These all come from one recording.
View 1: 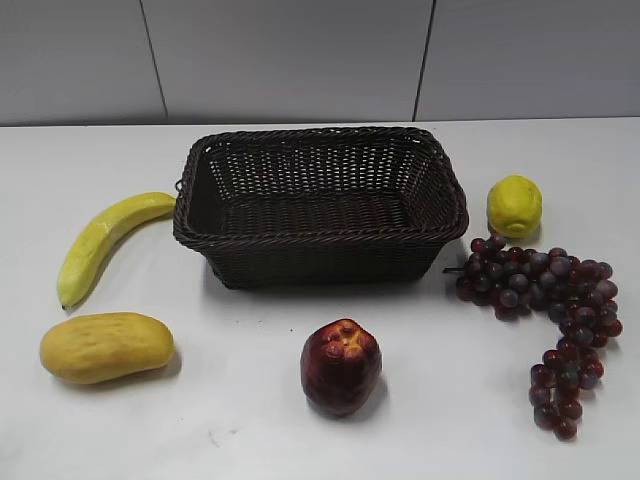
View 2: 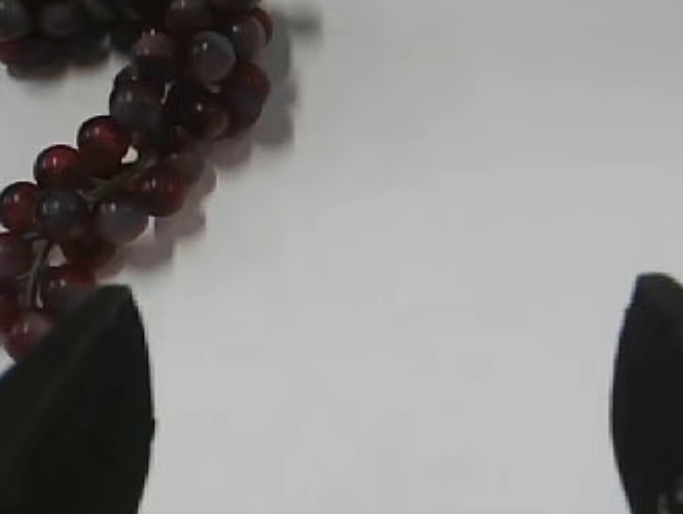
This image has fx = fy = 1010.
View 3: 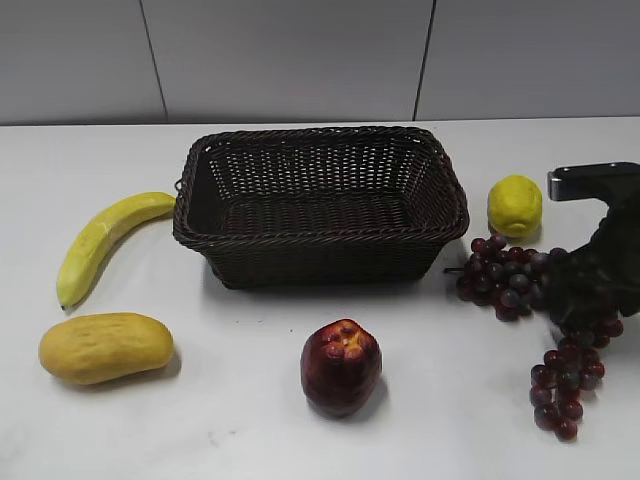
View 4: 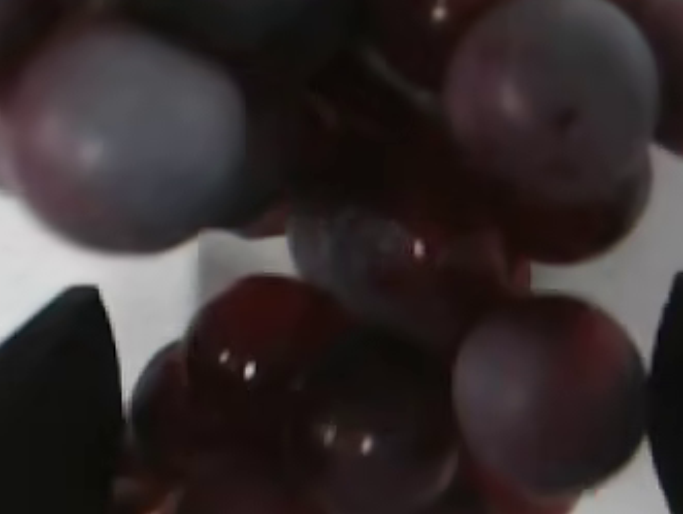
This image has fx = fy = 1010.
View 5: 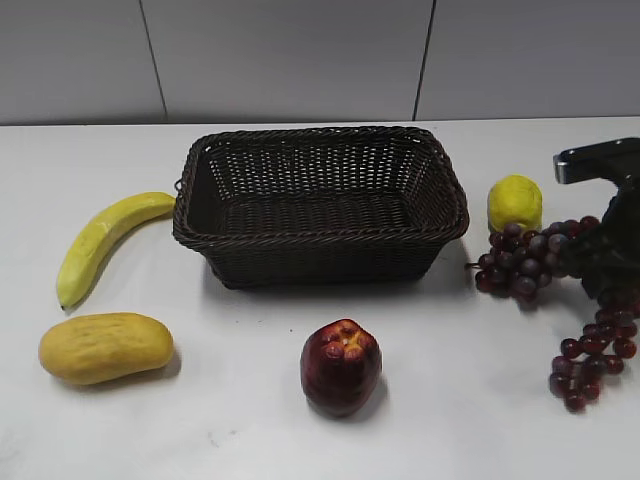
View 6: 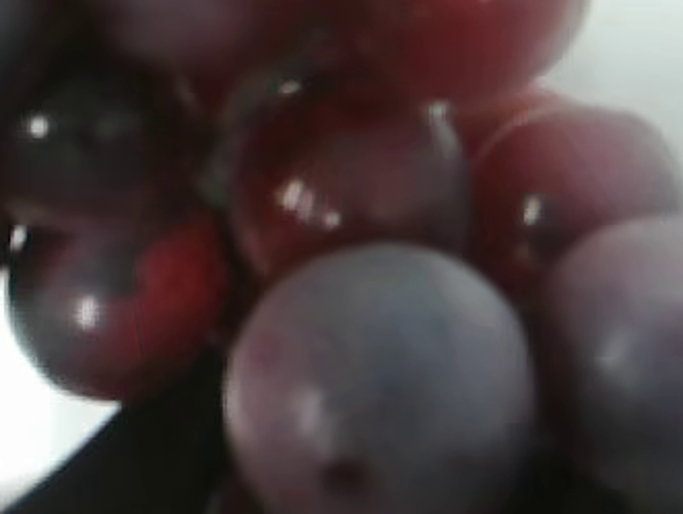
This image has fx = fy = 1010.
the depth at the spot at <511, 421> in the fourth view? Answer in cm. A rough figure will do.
The distance from the camera to the spot at <511, 421> in the fourth view is 8cm.
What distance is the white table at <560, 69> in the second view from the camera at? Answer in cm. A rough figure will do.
The z-distance from the camera to the white table at <560, 69> in the second view is 45cm.
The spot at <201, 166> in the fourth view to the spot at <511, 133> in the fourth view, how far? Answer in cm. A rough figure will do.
distance from the spot at <201, 166> in the fourth view to the spot at <511, 133> in the fourth view is roughly 2cm
